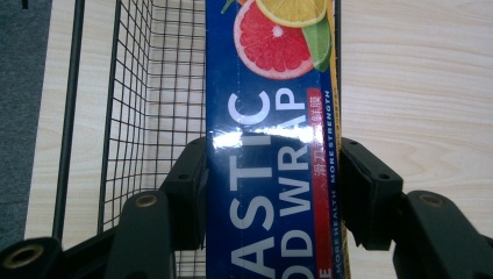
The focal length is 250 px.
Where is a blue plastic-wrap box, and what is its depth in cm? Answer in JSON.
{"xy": [270, 157], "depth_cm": 7.8}
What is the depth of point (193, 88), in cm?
23.3
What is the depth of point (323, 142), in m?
0.079
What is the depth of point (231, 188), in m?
0.077
